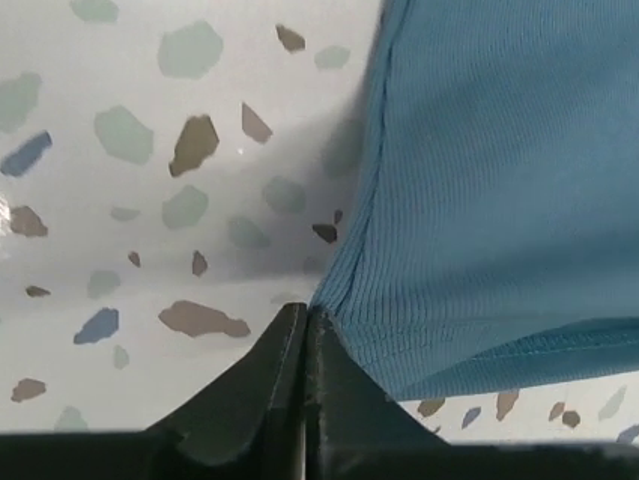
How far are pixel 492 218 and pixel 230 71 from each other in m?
0.104

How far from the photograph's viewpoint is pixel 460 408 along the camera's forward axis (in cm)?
25.5

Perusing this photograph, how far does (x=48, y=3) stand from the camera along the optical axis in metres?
0.153

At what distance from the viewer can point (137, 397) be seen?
20.2cm

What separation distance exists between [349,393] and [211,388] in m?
0.022

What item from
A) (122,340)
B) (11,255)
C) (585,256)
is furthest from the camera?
(585,256)

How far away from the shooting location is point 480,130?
7.87 inches

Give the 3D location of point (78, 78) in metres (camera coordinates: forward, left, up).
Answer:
(0.162, 0.066, 0.044)

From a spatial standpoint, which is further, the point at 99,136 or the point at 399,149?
the point at 399,149

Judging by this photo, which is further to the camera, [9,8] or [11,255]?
[11,255]

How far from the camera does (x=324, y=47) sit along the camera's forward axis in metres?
0.180

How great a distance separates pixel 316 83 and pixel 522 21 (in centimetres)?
7.6

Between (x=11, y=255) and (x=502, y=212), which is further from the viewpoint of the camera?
(x=502, y=212)

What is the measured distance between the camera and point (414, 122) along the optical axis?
195 mm

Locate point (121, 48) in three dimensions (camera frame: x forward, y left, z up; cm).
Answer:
(16.2, 5.5, 5.3)

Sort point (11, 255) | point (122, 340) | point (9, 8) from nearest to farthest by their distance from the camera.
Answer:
point (9, 8), point (11, 255), point (122, 340)

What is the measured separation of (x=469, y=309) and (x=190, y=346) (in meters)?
0.099

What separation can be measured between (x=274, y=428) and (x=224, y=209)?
0.389ft

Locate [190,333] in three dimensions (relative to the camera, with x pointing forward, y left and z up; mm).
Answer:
(200, 43, -31)

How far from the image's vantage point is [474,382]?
23.5cm

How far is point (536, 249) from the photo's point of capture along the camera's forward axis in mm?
219

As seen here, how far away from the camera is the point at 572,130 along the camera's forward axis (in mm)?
210
